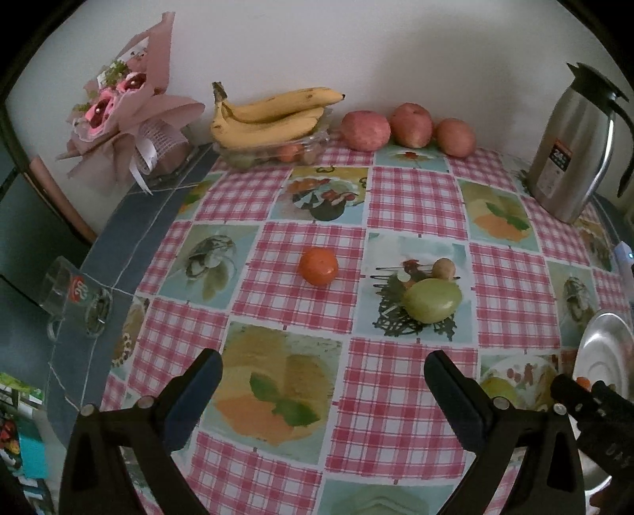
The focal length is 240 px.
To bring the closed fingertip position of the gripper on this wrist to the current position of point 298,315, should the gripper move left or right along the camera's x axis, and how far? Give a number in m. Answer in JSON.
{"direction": "left", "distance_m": 0.021}

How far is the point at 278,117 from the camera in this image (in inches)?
12.48

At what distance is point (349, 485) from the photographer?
5.67 inches

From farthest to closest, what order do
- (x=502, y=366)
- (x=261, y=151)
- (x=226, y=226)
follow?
(x=261, y=151), (x=226, y=226), (x=502, y=366)

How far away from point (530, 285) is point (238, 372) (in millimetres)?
328

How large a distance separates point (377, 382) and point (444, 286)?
99 mm

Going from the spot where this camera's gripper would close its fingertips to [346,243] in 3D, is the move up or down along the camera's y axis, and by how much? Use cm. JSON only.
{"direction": "up", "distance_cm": 7.3}

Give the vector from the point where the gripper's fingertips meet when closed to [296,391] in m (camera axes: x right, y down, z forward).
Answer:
(-0.021, 0.062, 0.062)

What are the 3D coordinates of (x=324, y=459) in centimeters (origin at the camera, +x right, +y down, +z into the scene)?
(0.3, 14.7, 15.9)

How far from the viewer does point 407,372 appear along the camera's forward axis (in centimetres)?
18.8

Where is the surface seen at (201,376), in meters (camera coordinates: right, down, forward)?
(-0.046, 0.038, 0.081)

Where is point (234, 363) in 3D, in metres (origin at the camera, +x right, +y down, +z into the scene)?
(-0.081, 0.080, 0.210)

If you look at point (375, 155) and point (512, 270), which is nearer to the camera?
point (512, 270)

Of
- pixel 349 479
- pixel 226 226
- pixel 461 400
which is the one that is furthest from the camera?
pixel 226 226

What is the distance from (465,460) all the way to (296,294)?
0.747ft

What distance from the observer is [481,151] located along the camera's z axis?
33.3 cm

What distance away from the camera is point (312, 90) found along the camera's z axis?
287 mm

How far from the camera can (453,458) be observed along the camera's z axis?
141 mm

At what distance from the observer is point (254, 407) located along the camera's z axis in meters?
0.187

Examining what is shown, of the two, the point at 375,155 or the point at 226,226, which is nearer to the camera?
the point at 226,226

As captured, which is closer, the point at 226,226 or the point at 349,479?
the point at 349,479

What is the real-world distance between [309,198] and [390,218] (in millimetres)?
106

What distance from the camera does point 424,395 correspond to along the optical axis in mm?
175

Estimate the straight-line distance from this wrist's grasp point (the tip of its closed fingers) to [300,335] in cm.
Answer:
9.0

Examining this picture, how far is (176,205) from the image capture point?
0.346 m

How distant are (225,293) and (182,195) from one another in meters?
0.239
